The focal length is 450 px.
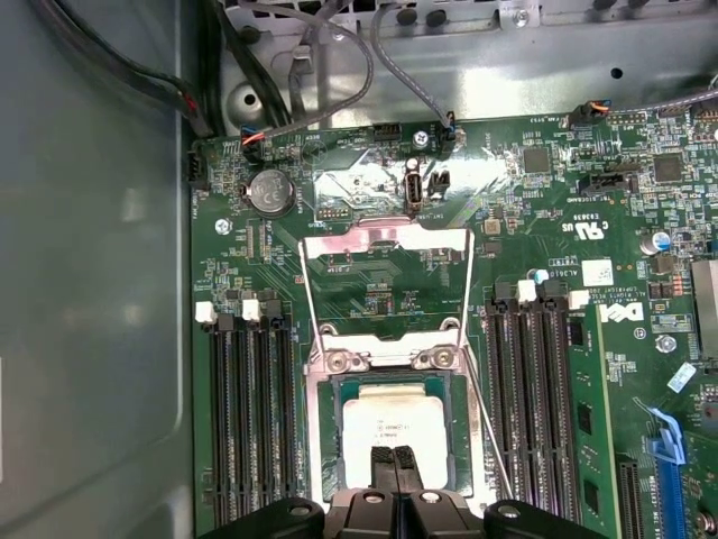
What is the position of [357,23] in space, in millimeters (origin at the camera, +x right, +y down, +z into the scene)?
(0, -128, 225)

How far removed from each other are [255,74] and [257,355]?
0.141 meters

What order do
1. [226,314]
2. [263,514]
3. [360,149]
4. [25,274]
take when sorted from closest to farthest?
[263,514]
[25,274]
[226,314]
[360,149]

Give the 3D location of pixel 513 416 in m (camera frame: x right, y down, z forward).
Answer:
(0.067, 0.060, 0.191)

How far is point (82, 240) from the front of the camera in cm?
13.7

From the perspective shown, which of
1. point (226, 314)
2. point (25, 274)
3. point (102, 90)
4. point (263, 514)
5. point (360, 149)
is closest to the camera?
point (263, 514)

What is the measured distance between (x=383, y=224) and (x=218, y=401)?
4.23 inches

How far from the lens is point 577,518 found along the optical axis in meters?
0.184

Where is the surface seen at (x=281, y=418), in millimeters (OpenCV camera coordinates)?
(-34, 63, 196)

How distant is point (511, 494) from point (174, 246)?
0.183m

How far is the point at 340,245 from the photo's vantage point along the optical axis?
198 mm

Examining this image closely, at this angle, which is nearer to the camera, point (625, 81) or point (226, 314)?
point (226, 314)

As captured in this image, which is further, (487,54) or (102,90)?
(487,54)

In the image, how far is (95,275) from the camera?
0.470 ft

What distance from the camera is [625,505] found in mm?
179

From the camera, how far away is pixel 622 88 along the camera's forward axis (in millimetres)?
217

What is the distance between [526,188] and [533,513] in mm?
145

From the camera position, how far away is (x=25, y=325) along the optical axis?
113 millimetres

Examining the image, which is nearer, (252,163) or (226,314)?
(226,314)

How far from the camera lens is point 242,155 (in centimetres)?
21.1

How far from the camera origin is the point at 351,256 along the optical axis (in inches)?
7.84

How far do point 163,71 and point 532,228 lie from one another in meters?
0.178

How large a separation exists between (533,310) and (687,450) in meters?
0.078
